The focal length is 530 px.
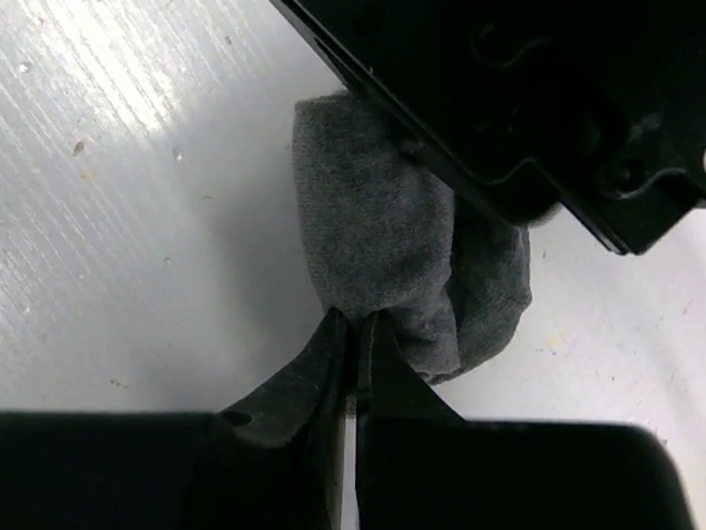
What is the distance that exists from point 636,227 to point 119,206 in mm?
125

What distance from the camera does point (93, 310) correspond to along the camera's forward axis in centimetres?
13.9

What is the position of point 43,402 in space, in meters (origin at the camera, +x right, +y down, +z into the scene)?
(-0.077, 0.034, 0.135)

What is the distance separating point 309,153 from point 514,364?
109mm

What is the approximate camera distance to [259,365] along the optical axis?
0.155 m

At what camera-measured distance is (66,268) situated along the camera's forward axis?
137mm

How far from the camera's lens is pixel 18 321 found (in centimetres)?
13.4

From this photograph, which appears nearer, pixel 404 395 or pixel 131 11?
pixel 404 395

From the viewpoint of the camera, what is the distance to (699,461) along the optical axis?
0.725ft

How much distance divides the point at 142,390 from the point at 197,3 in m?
0.108

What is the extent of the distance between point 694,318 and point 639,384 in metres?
0.042

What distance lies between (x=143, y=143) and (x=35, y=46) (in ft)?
0.112

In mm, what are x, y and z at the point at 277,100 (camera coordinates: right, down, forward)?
(-22, -49, 157)

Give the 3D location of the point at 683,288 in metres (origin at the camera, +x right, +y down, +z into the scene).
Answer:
(0.141, 0.010, 0.219)

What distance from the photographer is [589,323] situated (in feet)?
0.655

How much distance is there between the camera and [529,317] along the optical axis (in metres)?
0.189

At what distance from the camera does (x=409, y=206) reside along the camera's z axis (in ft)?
0.425

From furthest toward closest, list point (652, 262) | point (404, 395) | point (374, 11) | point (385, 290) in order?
point (652, 262) > point (385, 290) > point (404, 395) > point (374, 11)

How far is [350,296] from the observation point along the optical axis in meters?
0.135

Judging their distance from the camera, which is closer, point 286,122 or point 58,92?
point 58,92

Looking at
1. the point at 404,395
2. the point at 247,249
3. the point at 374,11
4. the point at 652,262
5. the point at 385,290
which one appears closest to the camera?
the point at 374,11

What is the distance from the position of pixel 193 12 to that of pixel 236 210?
5.7 centimetres

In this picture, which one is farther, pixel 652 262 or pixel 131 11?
pixel 652 262
